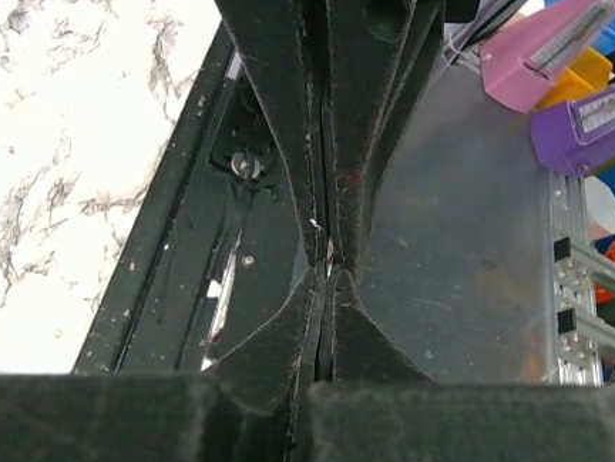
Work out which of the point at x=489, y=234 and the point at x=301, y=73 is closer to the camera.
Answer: The point at x=301, y=73 is in front.
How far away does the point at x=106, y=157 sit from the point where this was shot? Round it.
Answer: It's roughly 49 cm from the lens.
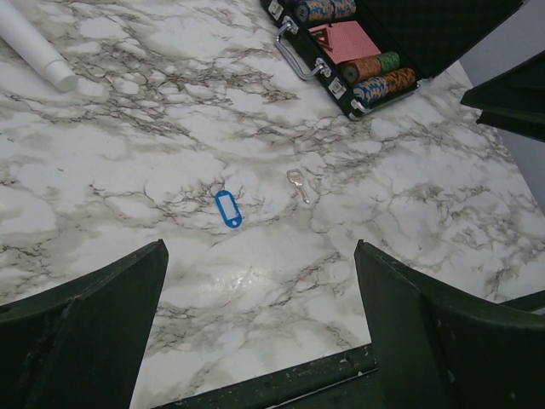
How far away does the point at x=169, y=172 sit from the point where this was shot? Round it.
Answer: It's roughly 39 cm from the lens.
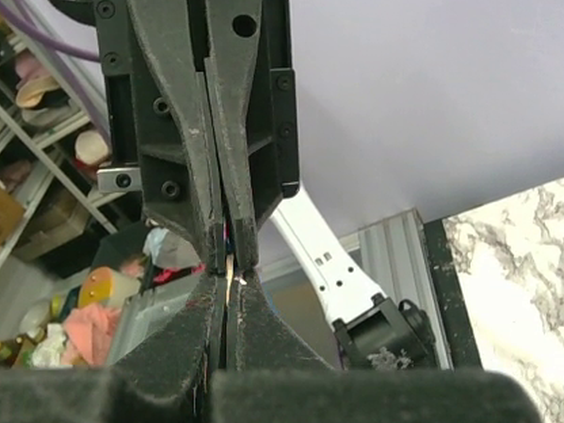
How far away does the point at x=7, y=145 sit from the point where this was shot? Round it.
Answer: It's roughly 253 cm from the lens.
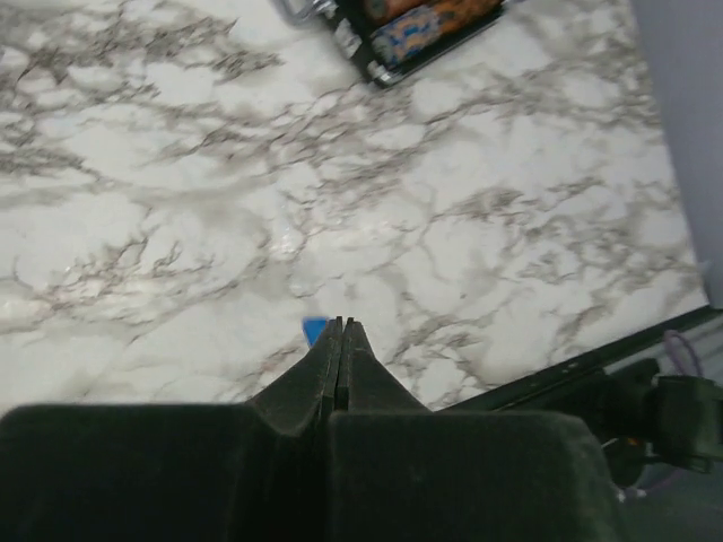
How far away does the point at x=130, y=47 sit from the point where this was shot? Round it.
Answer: It's roughly 38 cm from the lens.
